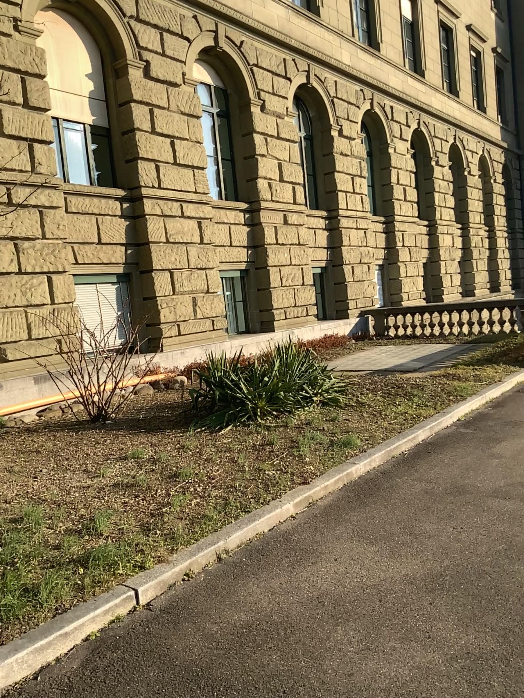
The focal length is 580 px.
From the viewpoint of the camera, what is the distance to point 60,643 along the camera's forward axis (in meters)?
2.72

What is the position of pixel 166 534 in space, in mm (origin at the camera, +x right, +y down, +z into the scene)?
(-609, 1247, 3740)

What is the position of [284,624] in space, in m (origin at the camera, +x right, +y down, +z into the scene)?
(0.11, 1.37, 2.81)

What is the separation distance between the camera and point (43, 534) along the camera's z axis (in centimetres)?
369

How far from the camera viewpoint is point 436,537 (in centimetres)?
361

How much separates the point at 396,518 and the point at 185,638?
177 cm

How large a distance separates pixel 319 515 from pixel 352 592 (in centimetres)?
108

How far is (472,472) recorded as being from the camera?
15.6ft

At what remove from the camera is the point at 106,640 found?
2.79 meters

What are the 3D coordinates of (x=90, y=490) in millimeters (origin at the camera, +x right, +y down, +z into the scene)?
(-1328, 1164, 4508)

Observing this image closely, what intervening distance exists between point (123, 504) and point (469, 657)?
8.52 feet

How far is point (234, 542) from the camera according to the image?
3.72 meters

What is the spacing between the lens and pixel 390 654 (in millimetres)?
2525

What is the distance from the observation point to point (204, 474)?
15.7 ft

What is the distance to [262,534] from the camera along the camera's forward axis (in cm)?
385
